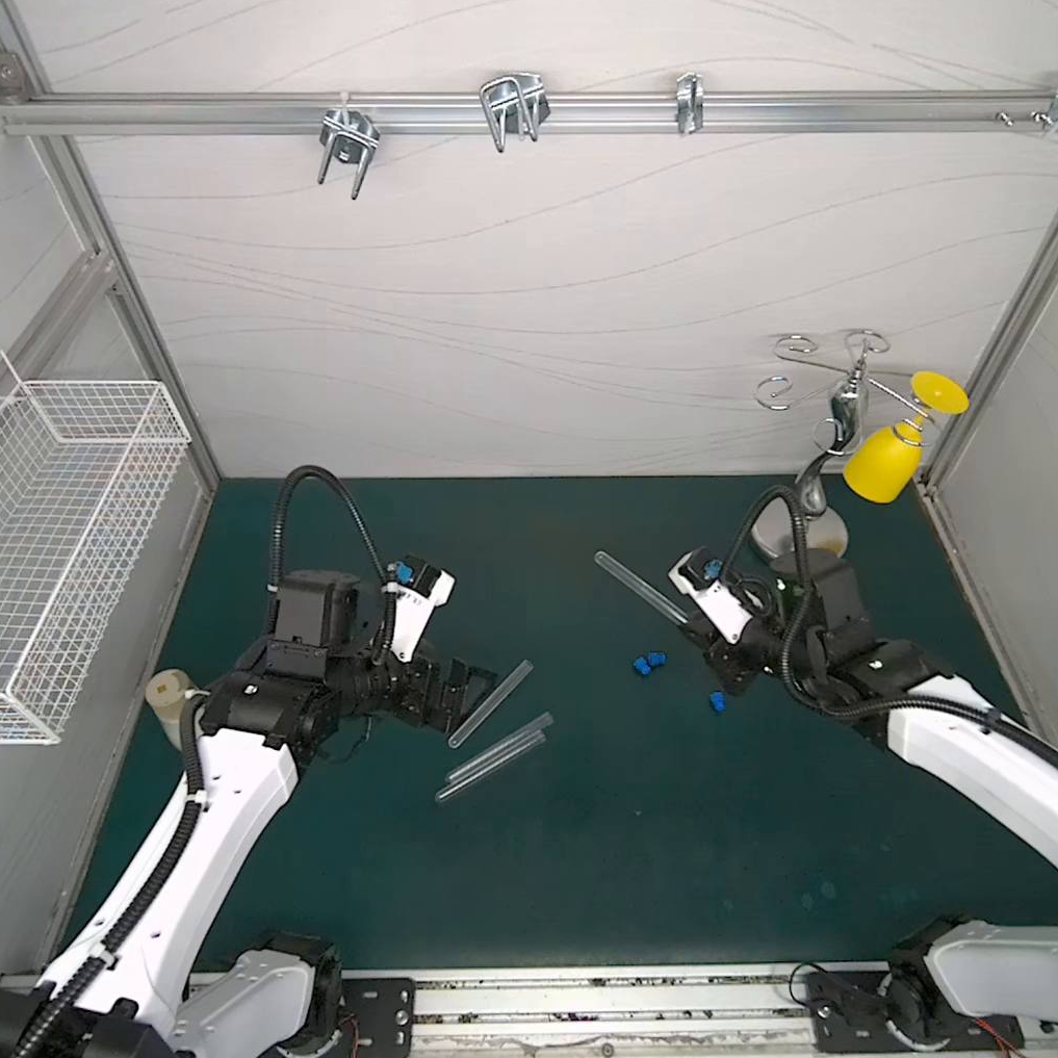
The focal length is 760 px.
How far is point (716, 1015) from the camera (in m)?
0.76
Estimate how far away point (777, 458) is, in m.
1.24
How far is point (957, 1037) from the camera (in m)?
0.69
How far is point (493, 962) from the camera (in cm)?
78.2
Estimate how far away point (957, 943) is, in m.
0.64
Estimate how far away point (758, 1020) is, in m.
0.76
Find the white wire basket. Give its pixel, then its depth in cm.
(6, 551), 72.7 cm
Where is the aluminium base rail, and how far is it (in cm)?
(466, 1022), 76.0 cm
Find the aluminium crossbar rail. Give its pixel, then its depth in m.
(978, 110), 0.830 m
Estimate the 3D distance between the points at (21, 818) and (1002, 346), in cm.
134.9
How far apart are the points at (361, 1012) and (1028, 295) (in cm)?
117.0
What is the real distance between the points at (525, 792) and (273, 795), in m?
0.44
